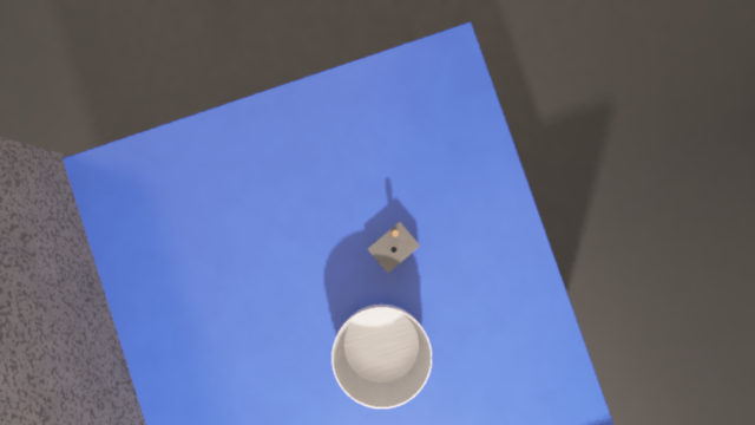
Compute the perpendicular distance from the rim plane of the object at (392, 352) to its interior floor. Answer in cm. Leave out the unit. 11.4
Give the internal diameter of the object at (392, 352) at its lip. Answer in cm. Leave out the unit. 16.9
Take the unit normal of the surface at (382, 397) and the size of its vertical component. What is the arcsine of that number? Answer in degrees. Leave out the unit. 4
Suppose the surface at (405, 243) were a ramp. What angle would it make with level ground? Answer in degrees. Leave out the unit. 0
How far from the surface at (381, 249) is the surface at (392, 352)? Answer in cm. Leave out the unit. 20.3
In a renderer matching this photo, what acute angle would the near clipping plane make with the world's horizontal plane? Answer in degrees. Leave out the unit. 3
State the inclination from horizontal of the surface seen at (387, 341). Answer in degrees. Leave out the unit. 0
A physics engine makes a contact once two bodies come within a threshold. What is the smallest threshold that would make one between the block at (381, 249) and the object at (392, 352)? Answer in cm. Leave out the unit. 5.7
